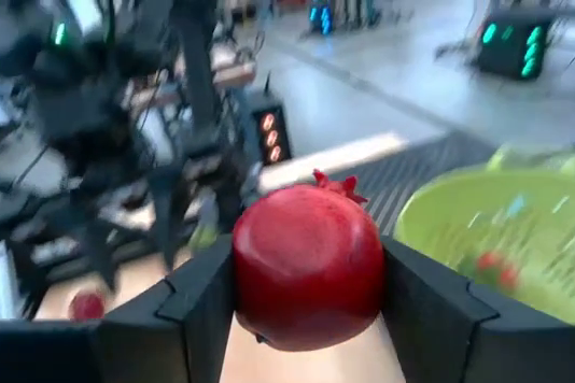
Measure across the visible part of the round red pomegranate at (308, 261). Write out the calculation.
True size ≈ 4.6 cm
Edges: (304, 185), (314, 349)
Size in the image = √((314 - 304)² + (349 - 185)²) = 164 px
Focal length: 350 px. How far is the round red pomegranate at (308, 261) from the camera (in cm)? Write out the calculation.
Depth = focal length · true size / size in the image = 350 · 4.6 / 164 = 9.8 cm
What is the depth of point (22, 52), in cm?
24.5
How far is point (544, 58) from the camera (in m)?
2.824
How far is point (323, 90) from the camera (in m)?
3.663
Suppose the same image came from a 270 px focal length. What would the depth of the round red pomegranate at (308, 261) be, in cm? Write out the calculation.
Depth = focal length · true size / size in the image = 270 · 4.6 / 164 = 7.6 cm
